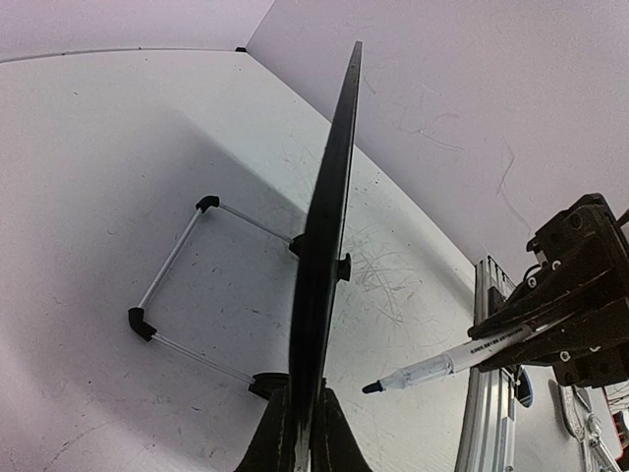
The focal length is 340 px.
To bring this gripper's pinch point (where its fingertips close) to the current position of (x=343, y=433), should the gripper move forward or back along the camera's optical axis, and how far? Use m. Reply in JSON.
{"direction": "back", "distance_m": 0.026}

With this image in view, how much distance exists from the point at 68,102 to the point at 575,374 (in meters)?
0.499

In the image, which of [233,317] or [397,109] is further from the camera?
[397,109]

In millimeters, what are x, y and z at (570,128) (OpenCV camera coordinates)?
(517, -198, 492)

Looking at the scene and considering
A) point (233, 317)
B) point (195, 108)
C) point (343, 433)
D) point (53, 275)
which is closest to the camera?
point (343, 433)

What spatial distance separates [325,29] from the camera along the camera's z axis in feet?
2.078

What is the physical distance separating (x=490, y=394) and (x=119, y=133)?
569 millimetres

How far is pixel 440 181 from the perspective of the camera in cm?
65.2

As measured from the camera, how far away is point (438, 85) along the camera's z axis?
0.585 metres

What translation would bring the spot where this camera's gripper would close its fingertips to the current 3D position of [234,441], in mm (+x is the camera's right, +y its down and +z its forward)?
(-50, 93, 102)

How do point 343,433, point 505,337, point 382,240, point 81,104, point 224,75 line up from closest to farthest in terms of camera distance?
point 343,433 → point 505,337 → point 81,104 → point 382,240 → point 224,75

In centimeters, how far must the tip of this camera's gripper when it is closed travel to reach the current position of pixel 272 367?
17.2

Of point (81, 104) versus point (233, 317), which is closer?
point (233, 317)

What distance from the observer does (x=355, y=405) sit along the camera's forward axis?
0.271m

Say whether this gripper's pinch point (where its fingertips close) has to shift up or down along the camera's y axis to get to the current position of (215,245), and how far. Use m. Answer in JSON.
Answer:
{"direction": "up", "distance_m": 0.038}

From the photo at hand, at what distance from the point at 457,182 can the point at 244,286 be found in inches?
20.76

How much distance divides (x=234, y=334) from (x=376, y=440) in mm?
160

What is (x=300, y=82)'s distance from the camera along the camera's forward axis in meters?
0.699

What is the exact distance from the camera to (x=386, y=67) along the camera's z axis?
615mm

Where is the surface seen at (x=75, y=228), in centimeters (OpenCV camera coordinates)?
(-18.3, -0.1, 22.2)

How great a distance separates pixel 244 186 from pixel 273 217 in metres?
0.050

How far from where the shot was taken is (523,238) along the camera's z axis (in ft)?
2.016

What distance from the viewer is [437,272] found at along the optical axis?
1.723ft

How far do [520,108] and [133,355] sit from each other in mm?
705

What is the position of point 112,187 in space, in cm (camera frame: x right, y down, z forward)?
(-17.6, -3.9, 26.8)

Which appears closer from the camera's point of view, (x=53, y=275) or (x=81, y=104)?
(x=53, y=275)

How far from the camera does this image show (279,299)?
30.5 cm
